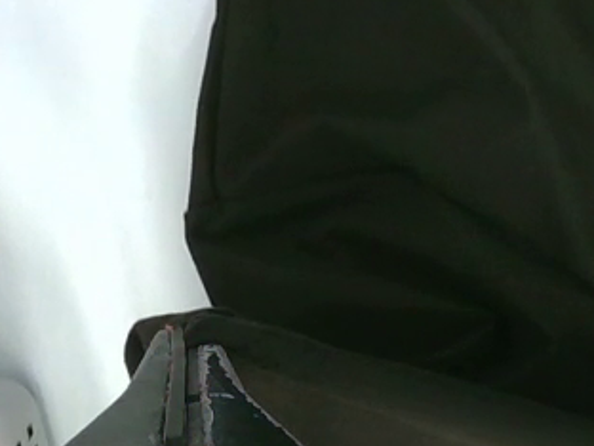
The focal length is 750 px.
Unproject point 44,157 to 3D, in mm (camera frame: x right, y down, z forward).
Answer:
(-98, -26, 280)

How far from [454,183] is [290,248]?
0.053 m

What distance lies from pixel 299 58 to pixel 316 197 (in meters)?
0.042

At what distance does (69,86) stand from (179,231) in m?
0.067

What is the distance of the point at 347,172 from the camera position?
231mm

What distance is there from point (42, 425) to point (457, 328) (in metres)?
0.187

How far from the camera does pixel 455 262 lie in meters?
0.227

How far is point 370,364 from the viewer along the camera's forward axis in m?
0.236

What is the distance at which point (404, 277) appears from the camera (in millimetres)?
233

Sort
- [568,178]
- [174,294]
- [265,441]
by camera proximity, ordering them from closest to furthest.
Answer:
[265,441] < [568,178] < [174,294]

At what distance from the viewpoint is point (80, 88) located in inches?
10.57

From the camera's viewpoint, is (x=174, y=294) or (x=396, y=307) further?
(x=174, y=294)

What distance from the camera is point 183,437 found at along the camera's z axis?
0.090 m

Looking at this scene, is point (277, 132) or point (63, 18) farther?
point (63, 18)

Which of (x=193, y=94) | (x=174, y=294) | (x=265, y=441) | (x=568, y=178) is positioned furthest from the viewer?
(x=174, y=294)

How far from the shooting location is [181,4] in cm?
25.0

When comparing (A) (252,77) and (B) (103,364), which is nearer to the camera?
(A) (252,77)

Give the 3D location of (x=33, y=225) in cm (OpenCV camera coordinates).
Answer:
(-10.7, 0.1, 29.1)

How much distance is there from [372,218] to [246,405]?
0.443ft

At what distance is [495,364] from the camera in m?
0.240

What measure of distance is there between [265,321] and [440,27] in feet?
0.336

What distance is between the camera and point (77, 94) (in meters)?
0.269

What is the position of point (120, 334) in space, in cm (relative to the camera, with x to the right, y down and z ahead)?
(-7.2, 4.5, 29.6)
